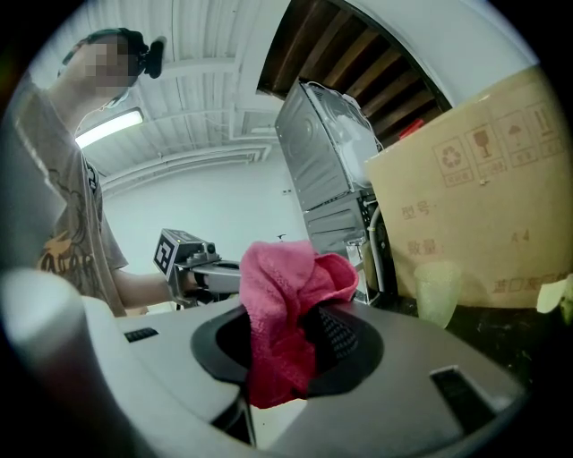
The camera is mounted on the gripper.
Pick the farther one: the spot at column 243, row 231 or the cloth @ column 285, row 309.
The spot at column 243, row 231
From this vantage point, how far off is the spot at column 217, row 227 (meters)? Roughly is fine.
2.06 meters
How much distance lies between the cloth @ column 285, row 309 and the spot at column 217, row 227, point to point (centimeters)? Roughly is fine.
229 centimeters
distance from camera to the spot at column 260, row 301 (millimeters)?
78 millimeters
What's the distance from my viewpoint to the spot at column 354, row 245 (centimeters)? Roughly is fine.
28 centimeters
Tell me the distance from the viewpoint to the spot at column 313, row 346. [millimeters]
87 millimeters
